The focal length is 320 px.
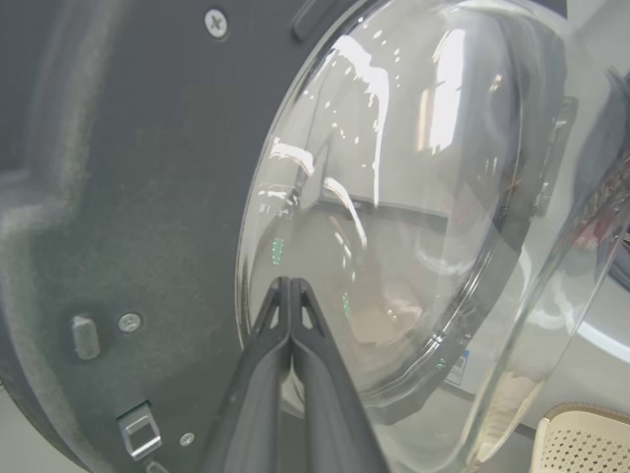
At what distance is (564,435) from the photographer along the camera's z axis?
454mm

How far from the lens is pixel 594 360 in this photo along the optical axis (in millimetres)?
422

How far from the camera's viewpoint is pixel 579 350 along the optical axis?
0.430 m

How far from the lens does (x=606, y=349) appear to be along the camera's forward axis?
40.7 cm

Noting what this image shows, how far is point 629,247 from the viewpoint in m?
0.376

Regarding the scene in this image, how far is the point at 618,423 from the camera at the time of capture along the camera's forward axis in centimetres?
41.7

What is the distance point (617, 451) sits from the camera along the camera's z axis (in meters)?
0.425

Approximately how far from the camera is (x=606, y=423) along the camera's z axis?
426 millimetres
